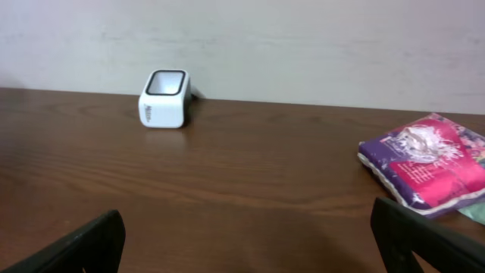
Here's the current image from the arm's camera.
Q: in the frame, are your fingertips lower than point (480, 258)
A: no
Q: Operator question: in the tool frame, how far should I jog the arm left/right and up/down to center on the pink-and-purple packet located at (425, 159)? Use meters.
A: right 0.226, then down 0.080
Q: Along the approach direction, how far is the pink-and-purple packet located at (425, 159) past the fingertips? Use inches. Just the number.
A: 7.5
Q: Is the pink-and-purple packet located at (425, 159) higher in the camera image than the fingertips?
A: yes
